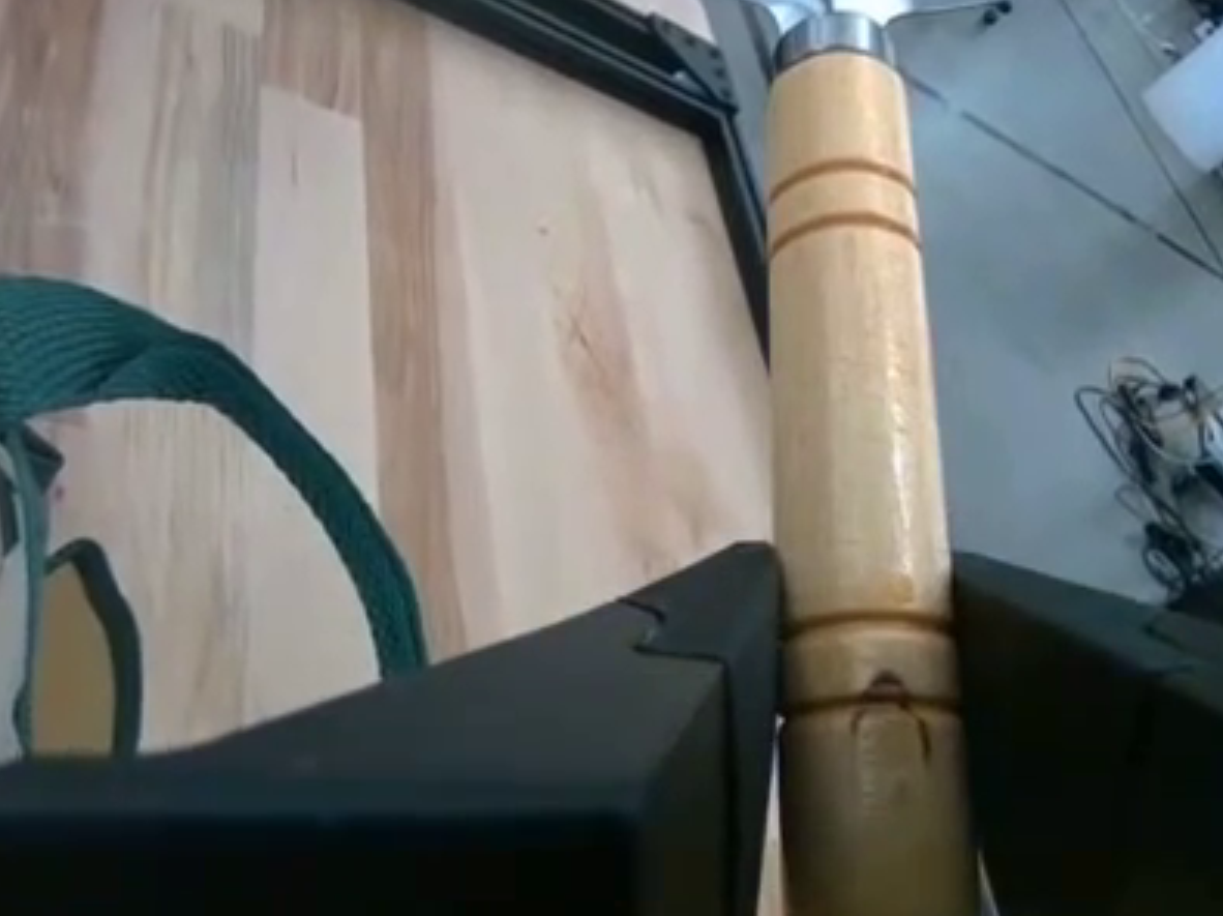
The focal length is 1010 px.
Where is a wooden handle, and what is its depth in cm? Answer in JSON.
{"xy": [870, 743], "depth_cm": 8.4}
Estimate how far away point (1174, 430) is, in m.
3.530
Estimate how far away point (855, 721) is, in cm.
8.5
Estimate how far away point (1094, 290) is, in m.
3.922
